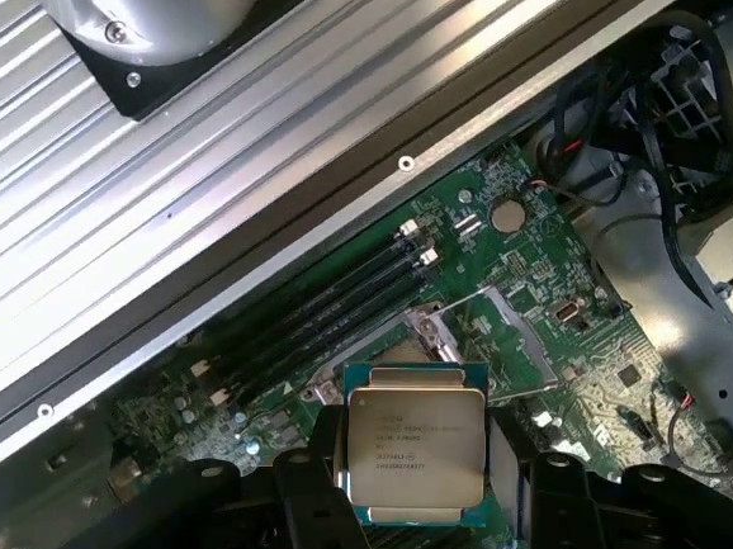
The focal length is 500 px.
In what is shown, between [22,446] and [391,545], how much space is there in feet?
0.72

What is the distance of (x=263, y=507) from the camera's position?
0.10 meters

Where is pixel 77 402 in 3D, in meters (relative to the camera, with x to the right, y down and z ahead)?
(-0.091, 0.040, 0.156)

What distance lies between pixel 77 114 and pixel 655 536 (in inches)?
14.89

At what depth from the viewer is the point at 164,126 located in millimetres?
331

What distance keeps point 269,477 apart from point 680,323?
11.73 inches

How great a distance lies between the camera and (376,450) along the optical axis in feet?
0.45

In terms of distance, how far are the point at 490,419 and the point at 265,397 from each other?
0.648 feet

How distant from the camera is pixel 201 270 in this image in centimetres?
15.3

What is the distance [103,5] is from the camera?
0.914ft

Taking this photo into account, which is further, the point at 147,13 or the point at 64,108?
the point at 64,108

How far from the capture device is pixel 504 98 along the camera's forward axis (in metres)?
0.15

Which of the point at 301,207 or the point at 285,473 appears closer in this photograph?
the point at 285,473

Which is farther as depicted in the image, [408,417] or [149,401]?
[149,401]

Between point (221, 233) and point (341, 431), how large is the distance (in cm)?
23.2

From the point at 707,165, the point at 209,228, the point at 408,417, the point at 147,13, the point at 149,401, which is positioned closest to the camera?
the point at 408,417

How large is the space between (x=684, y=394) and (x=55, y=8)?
0.42 metres

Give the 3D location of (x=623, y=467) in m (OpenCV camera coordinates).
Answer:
(0.155, 0.117, 0.296)

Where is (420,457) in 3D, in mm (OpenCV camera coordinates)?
(15, 50, 136)

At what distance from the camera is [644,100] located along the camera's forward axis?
0.26 meters

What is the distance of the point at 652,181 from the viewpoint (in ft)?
1.00

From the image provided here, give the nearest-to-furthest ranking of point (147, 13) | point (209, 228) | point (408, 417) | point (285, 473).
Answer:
point (285, 473) < point (408, 417) < point (147, 13) < point (209, 228)

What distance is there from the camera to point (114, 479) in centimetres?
28.1
